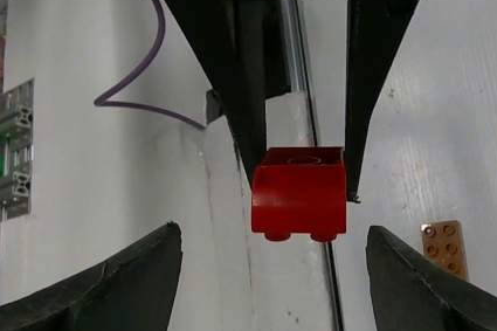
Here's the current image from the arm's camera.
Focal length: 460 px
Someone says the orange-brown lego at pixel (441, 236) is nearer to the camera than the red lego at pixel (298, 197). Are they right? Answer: no
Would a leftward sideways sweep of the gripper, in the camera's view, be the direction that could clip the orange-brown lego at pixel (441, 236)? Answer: no
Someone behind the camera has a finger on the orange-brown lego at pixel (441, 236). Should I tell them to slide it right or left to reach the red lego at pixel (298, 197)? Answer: left
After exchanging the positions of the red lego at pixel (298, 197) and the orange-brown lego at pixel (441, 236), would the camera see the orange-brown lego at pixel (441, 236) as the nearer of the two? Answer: yes
